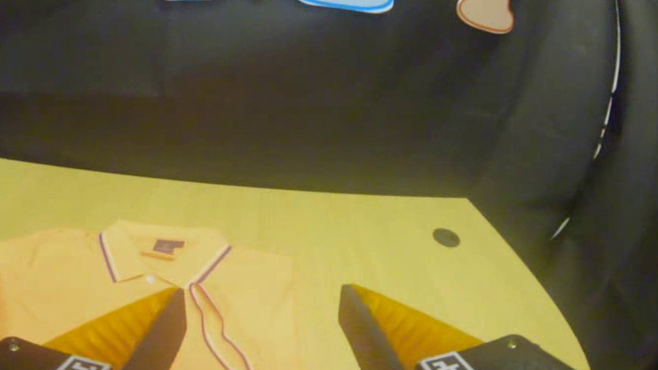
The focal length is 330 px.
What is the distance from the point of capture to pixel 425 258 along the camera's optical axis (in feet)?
1.544

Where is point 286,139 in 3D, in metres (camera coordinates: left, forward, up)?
(0.068, 0.507, 0.083)

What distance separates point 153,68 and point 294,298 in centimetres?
41.6

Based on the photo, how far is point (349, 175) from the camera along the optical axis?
0.575 m

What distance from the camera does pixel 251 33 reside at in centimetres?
39.3

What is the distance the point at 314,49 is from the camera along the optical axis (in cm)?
42.6

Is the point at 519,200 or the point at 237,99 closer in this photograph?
the point at 237,99

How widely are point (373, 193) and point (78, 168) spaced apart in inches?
22.46

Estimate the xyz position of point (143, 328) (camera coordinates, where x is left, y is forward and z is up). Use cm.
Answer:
(6.5, 9.3, -6.4)

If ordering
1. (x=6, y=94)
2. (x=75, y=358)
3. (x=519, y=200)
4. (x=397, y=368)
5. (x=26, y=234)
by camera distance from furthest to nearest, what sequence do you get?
1. (x=519, y=200)
2. (x=6, y=94)
3. (x=26, y=234)
4. (x=397, y=368)
5. (x=75, y=358)

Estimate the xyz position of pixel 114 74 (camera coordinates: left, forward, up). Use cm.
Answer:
(32.5, 37.8, 19.3)

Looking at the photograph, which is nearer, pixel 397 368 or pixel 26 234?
pixel 397 368

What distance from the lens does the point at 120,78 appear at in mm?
385

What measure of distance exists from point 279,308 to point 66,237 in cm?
29.4

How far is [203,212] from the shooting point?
457 millimetres

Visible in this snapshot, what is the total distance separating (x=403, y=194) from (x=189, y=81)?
457 millimetres

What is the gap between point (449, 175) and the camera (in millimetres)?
625

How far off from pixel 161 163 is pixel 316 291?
350 millimetres

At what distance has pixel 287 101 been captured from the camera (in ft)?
1.532

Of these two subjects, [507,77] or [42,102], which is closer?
[42,102]

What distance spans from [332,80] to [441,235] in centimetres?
34.7

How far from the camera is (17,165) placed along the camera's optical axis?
0.395m

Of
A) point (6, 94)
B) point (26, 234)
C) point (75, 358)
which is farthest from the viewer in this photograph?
point (6, 94)
